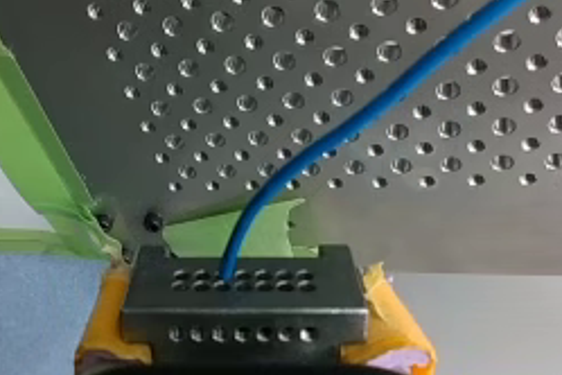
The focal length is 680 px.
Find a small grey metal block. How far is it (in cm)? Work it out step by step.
Location: (278, 317)
Opposite edges: (125, 304), (364, 304)
Size in the image = 364 - 125 = 239 px
Physical size ≈ 3.9 cm
Distance = focal length × physical size / size in the image = 680 × 3.9 / 239 = 11.1 cm
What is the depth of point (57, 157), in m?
0.348
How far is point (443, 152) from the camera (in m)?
0.292
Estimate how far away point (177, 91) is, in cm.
29.9
